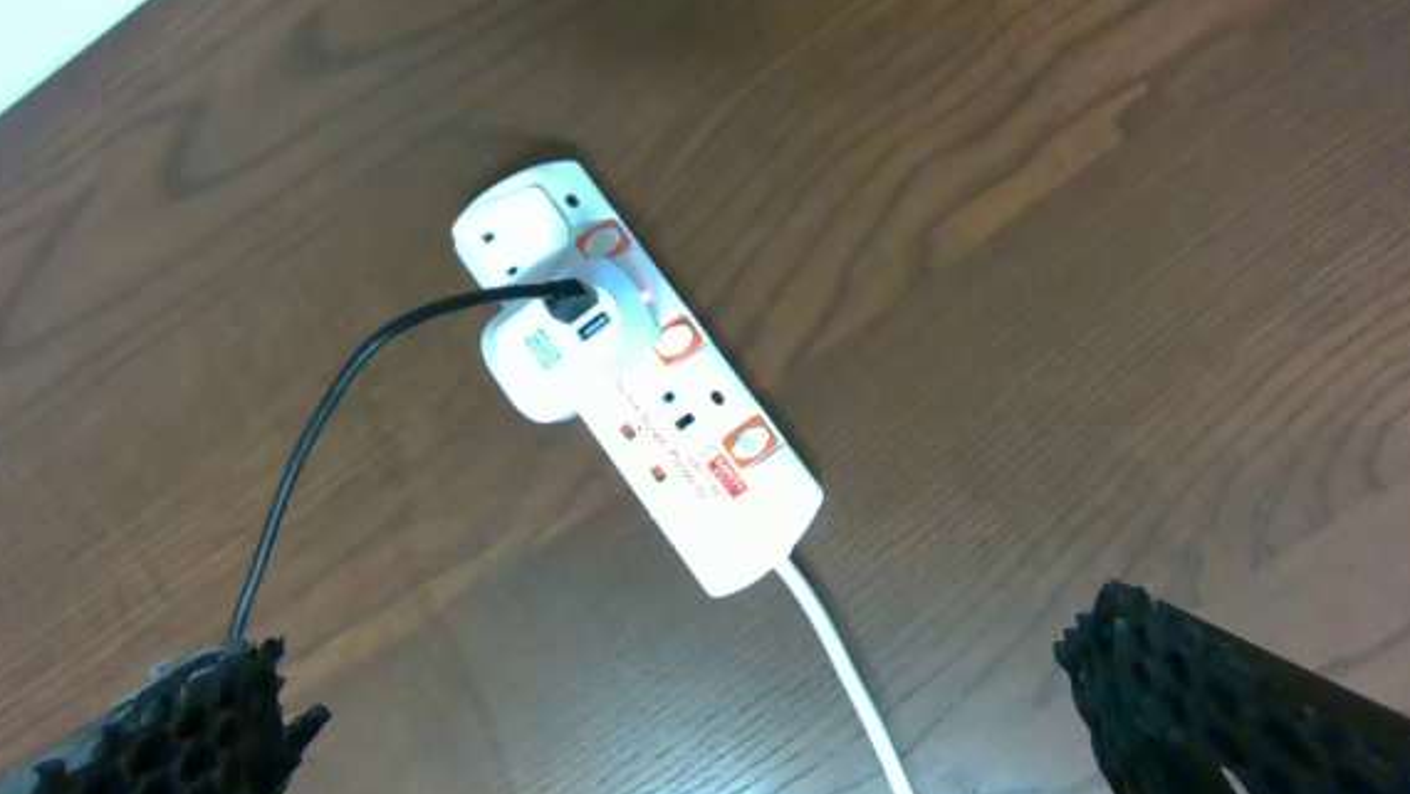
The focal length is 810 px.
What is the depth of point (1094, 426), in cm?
35.0
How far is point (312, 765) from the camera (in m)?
0.38
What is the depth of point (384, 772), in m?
0.38
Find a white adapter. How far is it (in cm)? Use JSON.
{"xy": [614, 359], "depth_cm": 32.5}
